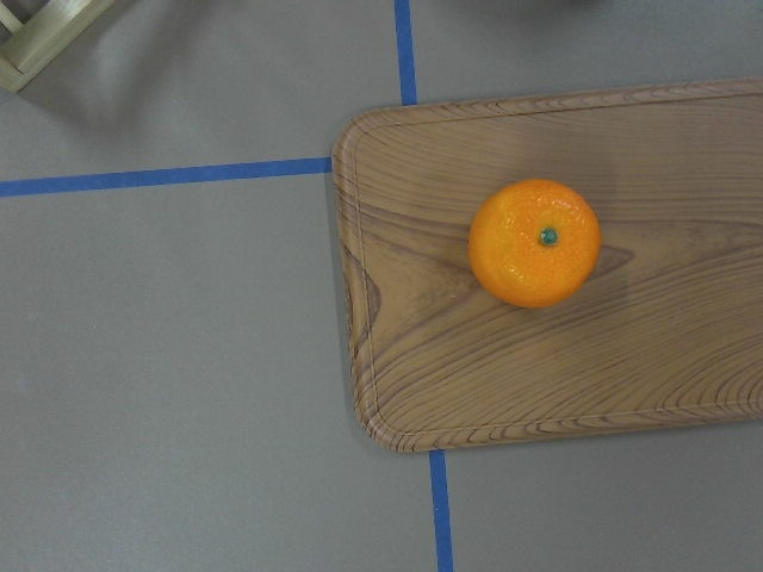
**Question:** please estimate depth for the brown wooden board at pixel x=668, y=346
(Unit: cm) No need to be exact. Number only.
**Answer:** 35

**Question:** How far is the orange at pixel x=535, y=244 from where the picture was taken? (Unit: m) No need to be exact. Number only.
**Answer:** 0.30

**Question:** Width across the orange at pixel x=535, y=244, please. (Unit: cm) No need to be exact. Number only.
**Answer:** 7

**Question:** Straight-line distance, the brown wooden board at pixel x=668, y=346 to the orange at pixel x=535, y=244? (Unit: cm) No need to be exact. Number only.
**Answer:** 13

